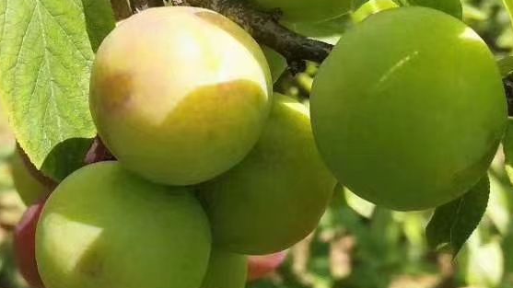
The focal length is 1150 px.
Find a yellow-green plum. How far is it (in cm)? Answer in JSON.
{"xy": [408, 107], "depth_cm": 22.7}
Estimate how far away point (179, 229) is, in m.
0.254
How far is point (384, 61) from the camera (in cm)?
23.1
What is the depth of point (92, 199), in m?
0.251
